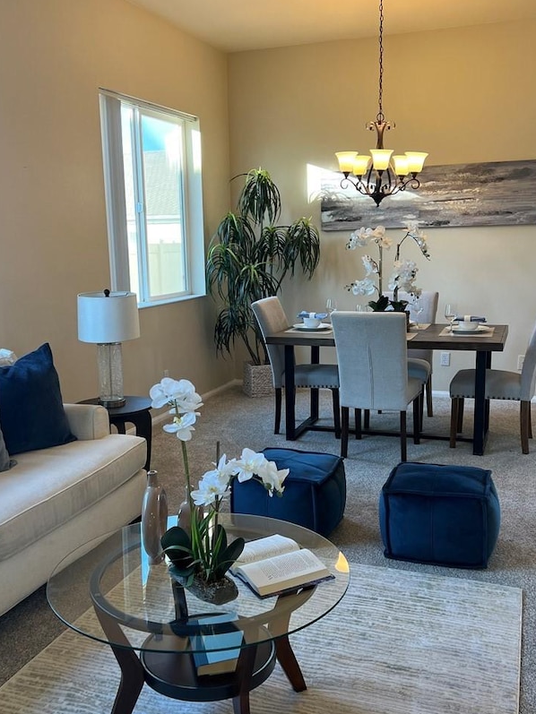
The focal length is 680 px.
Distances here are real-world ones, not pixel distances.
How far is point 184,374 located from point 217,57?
274 cm

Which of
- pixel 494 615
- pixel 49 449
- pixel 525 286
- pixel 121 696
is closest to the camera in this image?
pixel 121 696

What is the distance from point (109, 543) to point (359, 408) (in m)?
2.24

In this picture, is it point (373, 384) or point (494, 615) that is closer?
point (494, 615)

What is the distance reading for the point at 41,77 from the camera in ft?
12.4

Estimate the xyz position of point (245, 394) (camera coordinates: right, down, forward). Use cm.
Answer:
(-20, 33, 598)

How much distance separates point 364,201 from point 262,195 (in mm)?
864

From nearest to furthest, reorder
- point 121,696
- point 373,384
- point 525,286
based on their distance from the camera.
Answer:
point 121,696 → point 373,384 → point 525,286

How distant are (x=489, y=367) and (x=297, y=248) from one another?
76.4 inches

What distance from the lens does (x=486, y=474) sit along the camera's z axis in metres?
3.01

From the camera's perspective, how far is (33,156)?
375 centimetres

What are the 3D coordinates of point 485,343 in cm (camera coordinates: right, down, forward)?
(128, -8, 402)

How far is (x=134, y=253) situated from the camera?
4.99m

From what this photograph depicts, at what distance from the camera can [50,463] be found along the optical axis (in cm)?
285

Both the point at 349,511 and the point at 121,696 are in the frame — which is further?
the point at 349,511

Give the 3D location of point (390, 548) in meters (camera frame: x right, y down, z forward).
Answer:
(0.52, 0.82, 2.92)

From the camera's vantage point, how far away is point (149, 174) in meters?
5.14

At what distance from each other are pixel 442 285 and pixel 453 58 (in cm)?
178

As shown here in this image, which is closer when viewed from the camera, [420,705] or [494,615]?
[420,705]

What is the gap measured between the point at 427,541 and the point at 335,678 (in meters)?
0.86

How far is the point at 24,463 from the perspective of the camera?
285 cm

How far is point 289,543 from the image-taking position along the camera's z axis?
2.12 m

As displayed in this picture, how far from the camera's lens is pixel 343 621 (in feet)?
8.06
